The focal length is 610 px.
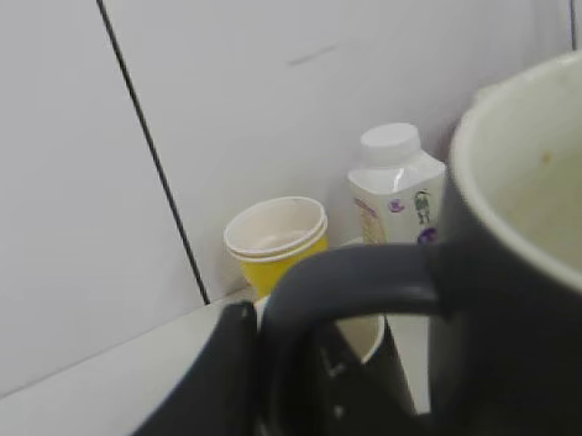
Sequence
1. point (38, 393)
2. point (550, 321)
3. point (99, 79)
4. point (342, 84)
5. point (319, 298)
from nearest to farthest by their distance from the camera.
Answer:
1. point (550, 321)
2. point (319, 298)
3. point (99, 79)
4. point (38, 393)
5. point (342, 84)

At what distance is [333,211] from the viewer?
52.9 centimetres

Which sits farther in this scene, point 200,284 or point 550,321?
point 200,284

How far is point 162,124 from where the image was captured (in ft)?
1.432

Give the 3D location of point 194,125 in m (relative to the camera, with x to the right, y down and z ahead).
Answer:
(-0.072, -0.069, 0.447)

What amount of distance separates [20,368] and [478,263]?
45.3cm

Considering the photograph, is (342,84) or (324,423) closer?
(324,423)

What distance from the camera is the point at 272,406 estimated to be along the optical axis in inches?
3.88

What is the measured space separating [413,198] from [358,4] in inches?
6.64

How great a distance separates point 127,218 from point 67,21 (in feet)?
0.476

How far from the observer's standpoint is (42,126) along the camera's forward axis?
0.401 m

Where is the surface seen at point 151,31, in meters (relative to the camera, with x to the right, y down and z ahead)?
(-0.096, -0.129, 0.410)

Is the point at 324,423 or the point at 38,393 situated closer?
the point at 324,423

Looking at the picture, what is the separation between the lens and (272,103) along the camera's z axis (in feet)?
1.538

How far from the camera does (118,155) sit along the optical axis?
16.92 inches

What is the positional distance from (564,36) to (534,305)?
58.2cm

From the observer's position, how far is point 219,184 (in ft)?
1.552

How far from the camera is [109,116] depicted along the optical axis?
1.370 ft

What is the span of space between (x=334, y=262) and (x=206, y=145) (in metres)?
0.375

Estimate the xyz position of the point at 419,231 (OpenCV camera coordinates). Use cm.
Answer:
(8.7, 0.9, 41.8)

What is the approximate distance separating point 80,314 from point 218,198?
0.136m

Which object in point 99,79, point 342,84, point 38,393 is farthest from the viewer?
point 342,84

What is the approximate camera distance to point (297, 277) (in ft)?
0.313
